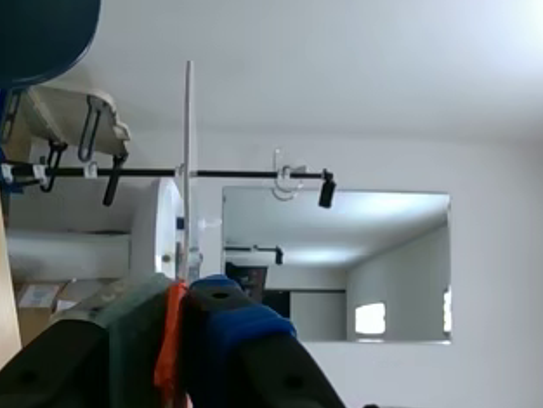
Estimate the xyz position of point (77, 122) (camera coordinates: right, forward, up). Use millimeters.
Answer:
(-620, 2177, 256)

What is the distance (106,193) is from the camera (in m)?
2.369

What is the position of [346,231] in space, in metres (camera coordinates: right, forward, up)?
(0.295, 2.732, -0.116)

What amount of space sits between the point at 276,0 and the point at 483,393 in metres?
1.631

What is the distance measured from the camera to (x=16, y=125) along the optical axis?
2.096 meters

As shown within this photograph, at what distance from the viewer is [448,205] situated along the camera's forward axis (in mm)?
2621

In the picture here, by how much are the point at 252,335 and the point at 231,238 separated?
8.562 feet

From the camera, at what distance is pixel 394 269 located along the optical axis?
2.726 m

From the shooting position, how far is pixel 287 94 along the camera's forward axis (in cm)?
227.3

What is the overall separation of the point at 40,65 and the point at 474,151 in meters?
2.310

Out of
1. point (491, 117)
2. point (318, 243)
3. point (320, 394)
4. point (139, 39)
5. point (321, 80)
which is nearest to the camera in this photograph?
point (320, 394)

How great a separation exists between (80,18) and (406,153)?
218.0 cm

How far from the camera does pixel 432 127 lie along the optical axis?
2.527 meters

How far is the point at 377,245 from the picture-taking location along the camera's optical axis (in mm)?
2746

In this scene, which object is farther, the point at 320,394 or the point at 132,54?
the point at 132,54

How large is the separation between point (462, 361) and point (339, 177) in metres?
0.834

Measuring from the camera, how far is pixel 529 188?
8.663ft

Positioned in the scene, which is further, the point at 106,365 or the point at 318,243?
the point at 318,243

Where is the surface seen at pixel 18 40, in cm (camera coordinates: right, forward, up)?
(-19.7, 53.4, 12.6)

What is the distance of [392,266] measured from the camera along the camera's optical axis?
107.47 inches

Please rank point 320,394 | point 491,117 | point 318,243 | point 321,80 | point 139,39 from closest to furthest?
1. point 320,394
2. point 139,39
3. point 321,80
4. point 491,117
5. point 318,243

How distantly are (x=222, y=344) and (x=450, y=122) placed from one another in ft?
8.113

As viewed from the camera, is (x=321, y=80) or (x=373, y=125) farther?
(x=373, y=125)
